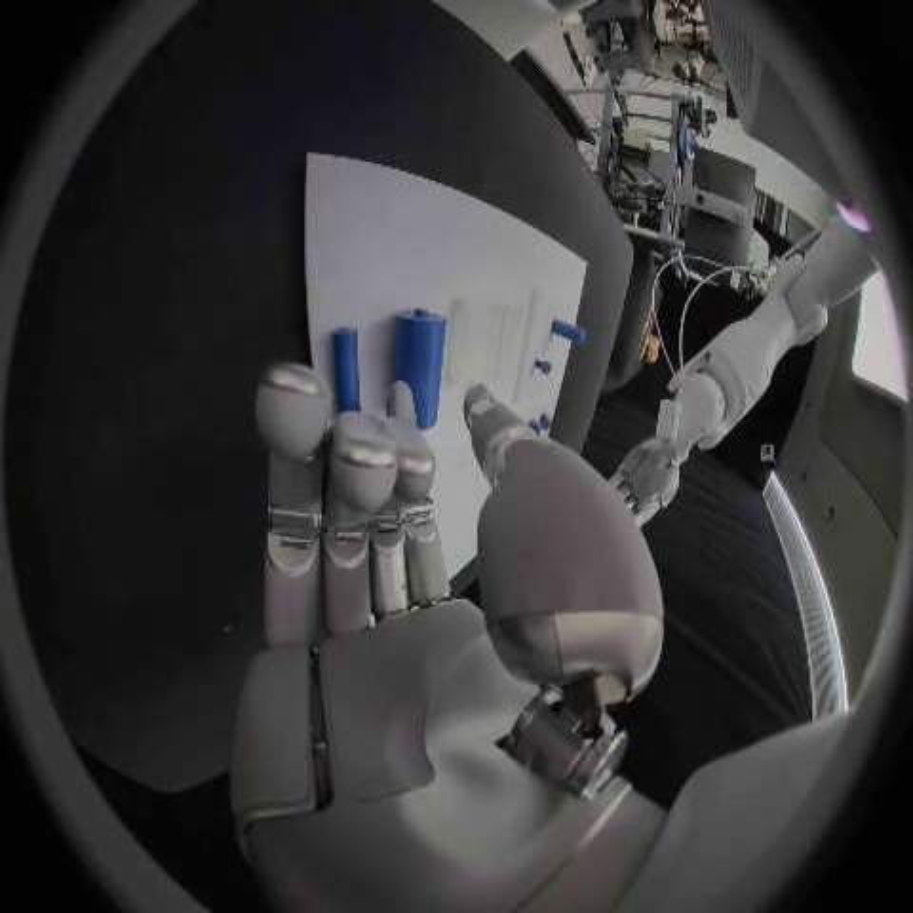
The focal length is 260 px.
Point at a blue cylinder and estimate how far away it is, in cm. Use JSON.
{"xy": [419, 333], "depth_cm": 14.2}
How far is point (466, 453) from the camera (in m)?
0.275
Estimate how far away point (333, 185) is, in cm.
9.7
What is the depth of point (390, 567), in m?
0.103
